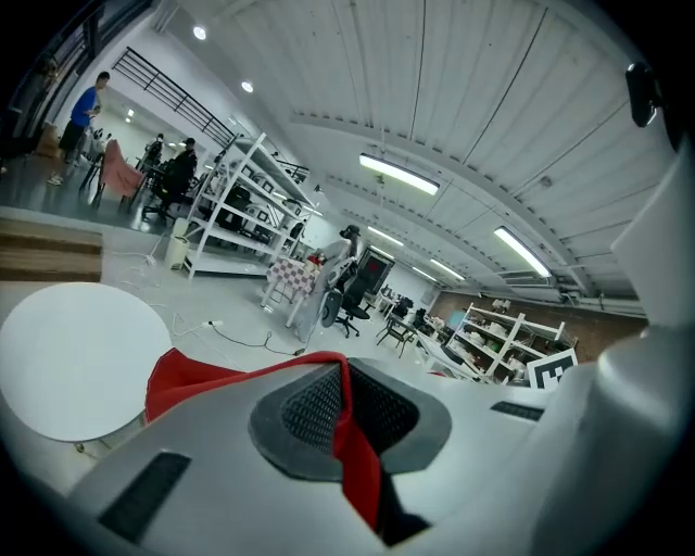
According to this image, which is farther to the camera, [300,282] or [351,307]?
[351,307]

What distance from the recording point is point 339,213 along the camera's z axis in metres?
4.91

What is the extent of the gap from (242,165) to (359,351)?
2.91m

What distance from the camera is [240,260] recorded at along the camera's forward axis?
2.68m

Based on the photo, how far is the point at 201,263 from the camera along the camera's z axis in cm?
170.4

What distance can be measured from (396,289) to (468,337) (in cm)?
242.6

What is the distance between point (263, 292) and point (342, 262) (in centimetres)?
159.1

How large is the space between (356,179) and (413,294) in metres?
3.64

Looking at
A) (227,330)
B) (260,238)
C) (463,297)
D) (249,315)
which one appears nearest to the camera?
(227,330)

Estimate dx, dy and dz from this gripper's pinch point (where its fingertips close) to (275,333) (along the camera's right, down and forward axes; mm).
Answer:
(-746, 549, 1583)

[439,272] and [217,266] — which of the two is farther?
[439,272]

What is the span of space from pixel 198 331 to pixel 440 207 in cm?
369.9

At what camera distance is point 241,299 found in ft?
6.37

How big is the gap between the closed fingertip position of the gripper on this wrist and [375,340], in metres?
3.35

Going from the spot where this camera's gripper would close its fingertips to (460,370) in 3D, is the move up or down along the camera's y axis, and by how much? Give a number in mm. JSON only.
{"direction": "down", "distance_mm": 795}

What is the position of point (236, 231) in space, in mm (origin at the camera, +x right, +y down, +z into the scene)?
(-1903, -864, 2593)

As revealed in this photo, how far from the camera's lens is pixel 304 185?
10.712 feet

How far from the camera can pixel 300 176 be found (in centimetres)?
601.6

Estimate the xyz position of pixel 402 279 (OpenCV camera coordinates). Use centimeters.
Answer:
(188.4, -0.1, 493.2)

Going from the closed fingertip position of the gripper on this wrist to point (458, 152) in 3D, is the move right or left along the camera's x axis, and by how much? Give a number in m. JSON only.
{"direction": "right", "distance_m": 1.313}

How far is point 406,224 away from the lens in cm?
394.3

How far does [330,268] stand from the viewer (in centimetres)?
172.1

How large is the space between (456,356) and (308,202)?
3271 mm

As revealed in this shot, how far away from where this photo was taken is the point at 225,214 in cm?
233.8

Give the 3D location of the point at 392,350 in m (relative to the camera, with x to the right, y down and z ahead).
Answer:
(1.042, 1.457, 3.142)

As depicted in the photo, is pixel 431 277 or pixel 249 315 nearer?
pixel 249 315

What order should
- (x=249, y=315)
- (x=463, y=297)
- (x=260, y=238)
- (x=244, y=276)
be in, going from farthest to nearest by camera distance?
1. (x=463, y=297)
2. (x=260, y=238)
3. (x=244, y=276)
4. (x=249, y=315)
